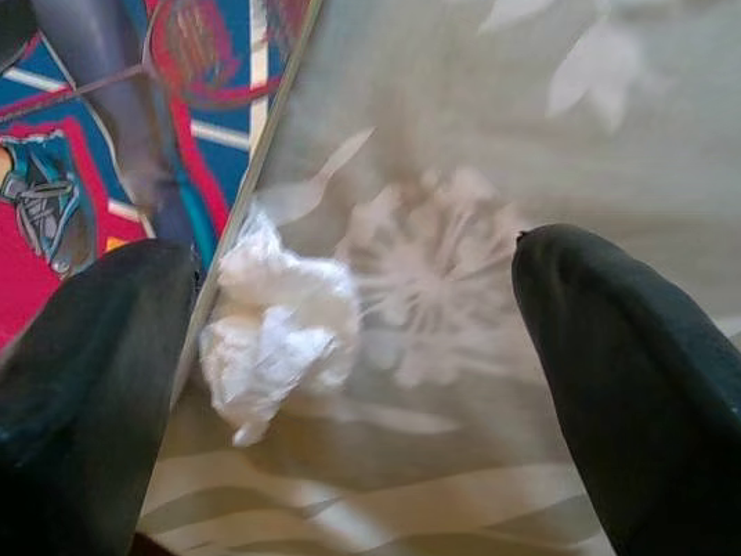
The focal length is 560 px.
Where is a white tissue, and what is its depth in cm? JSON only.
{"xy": [279, 338], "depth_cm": 14.8}
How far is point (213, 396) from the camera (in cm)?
15.3
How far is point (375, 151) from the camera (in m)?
0.155
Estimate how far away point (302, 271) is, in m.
0.150
